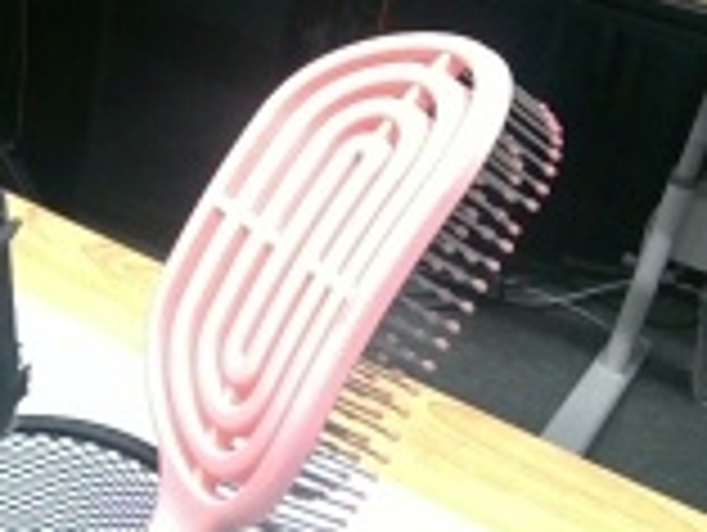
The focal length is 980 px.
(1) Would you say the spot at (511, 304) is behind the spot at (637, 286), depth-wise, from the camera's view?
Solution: yep
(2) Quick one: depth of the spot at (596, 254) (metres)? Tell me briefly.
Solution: The range from the camera to the spot at (596, 254) is 1.96 metres.
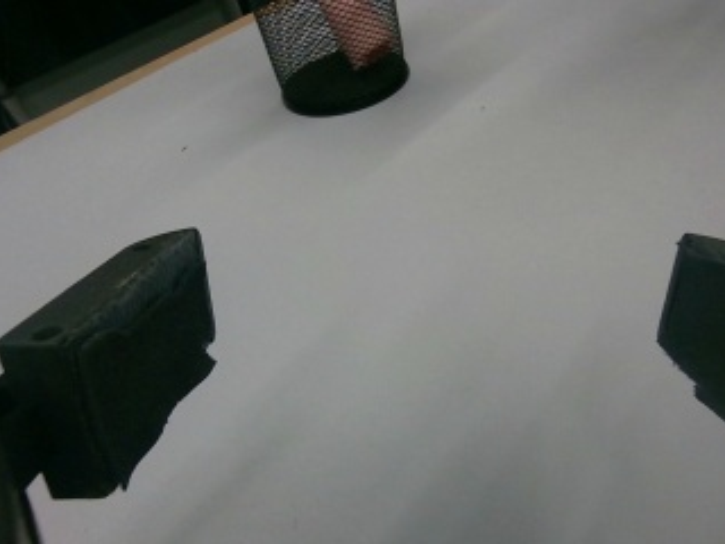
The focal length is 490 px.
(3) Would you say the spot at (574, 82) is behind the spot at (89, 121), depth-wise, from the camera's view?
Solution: nope
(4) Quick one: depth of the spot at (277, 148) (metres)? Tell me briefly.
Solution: The range from the camera to the spot at (277, 148) is 0.28 metres.
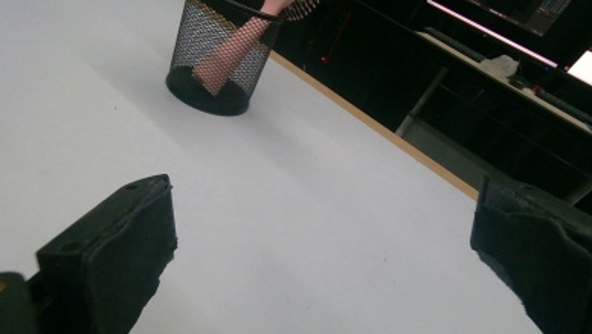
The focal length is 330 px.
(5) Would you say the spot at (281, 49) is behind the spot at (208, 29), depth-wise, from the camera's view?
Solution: yep
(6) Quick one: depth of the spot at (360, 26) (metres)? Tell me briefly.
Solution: The range from the camera to the spot at (360, 26) is 1.92 metres.
